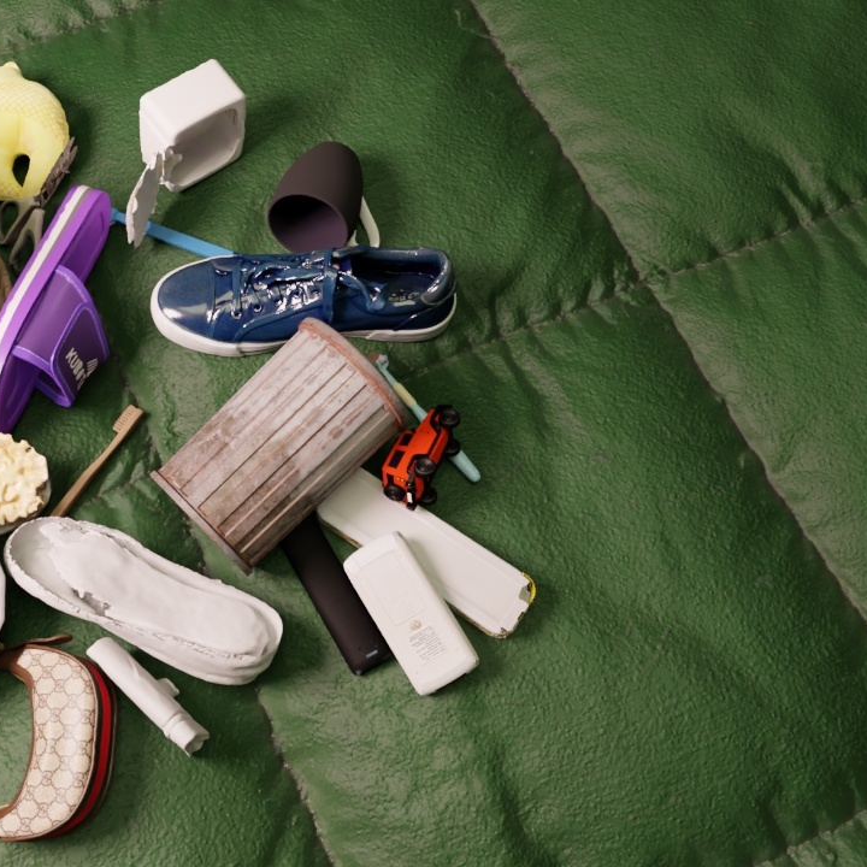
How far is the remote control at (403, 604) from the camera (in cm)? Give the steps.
Edge pixels: (368, 543), (452, 682)
Real span parallel to the image plane ≈ 13.9 cm
Span in pixels = sqrt((452 - 368)^2 + (682 - 543)^2) = 162 px
Focal length ≈ 1100 px
Depth = focal length * real span / span in pixels = 1100 * 13.9 / 162 = 94.4 cm
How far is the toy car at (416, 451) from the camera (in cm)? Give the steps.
Edge pixels: (447, 404), (398, 502)
Real span parallel to the image plane ≈ 9.8 cm
Span in pixels = sqrt((447 - 398)^2 + (502 - 404)^2) = 110 px
Depth = focal length * real span / span in pixels = 1100 * 9.8 / 110 = 98.0 cm
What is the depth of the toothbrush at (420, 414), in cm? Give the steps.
Edge pixels: (376, 356), (478, 482)
Real span parallel to the image plane ≈ 15.2 cm
Span in pixels = sqrt((478 - 376)^2 + (482 - 356)^2) = 162 px
Depth = focal length * real span / span in pixels = 1100 * 15.2 / 162 = 103.2 cm
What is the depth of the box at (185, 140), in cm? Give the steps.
Edge pixels: (126, 207), (245, 102)
Real span parallel to the image plane ≈ 15.6 cm
Span in pixels = sqrt((245 - 126)^2 + (207 - 102)^2) = 159 px
Depth = focal length * real span / span in pixels = 1100 * 15.6 / 159 = 107.9 cm
